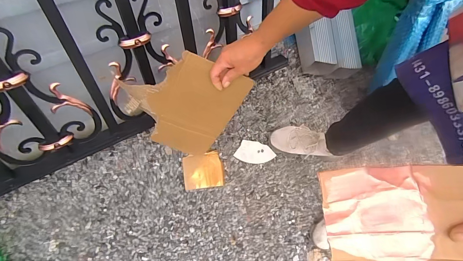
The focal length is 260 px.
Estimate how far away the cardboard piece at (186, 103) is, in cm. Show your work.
Edges: (119, 82), (224, 128)
Physical span ≈ 27.3 cm
Apparent span = √((224 − 119)² + (128 − 82)²) = 115 px
Depth = focal length × physical span / apparent span = 260 × 27.3 / 115 = 61.7 cm
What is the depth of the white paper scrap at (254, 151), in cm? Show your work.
Edges: (240, 143), (275, 157)
Physical span ≈ 13.1 cm
Apparent span = √((275 − 240)² + (157 − 143)²) = 38 px
Depth = focal length × physical span / apparent span = 260 × 13.1 / 38 = 89.6 cm
